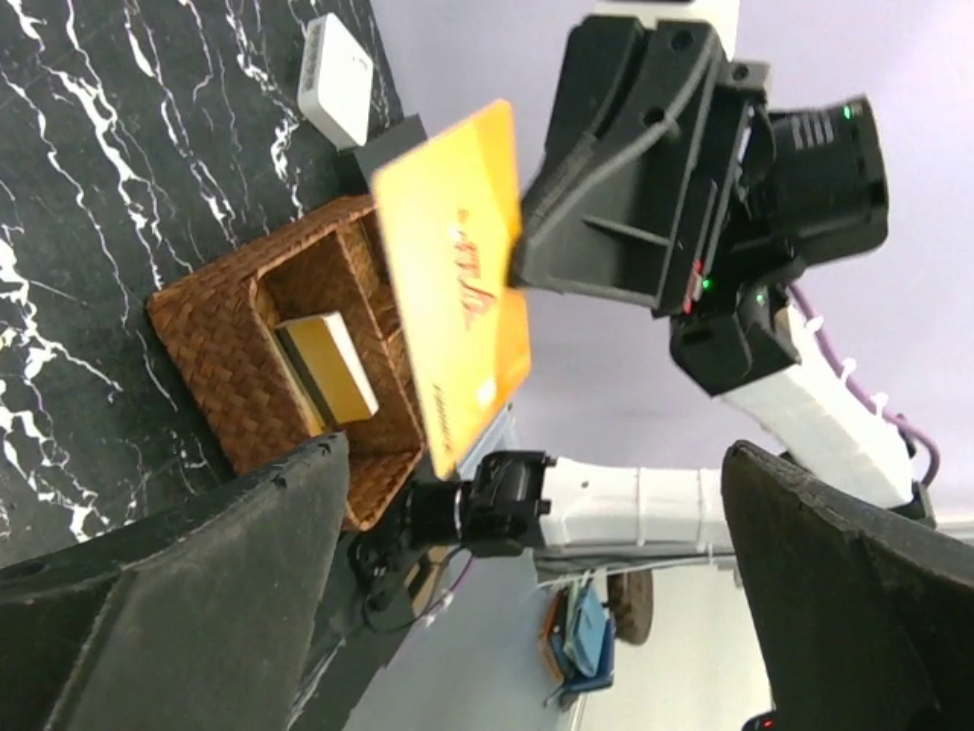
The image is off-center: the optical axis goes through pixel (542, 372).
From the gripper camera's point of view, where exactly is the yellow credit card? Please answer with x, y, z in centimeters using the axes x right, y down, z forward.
-2.2, -4.0, 14.6
